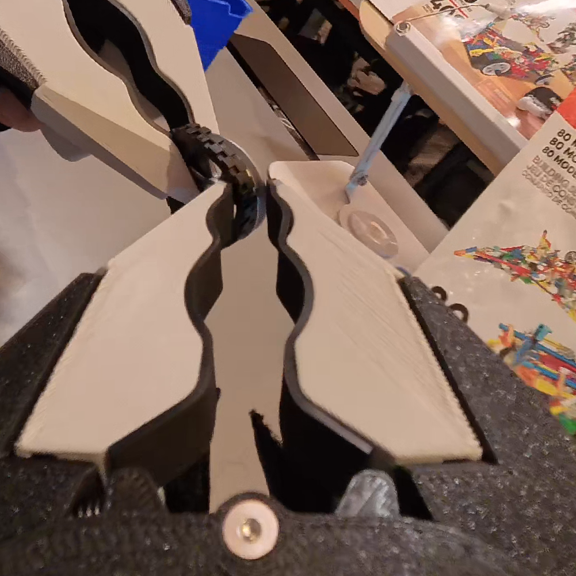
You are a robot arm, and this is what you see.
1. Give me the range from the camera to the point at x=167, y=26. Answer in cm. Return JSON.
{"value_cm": 15.0}
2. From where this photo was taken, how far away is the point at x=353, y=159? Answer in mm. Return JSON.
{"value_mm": 601}
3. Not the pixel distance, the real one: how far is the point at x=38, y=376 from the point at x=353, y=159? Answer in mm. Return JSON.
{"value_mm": 575}
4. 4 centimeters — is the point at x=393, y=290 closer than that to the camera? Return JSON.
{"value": false}
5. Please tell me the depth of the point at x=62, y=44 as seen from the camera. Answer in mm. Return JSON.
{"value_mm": 127}
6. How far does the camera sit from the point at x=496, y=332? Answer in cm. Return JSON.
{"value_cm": 30.7}
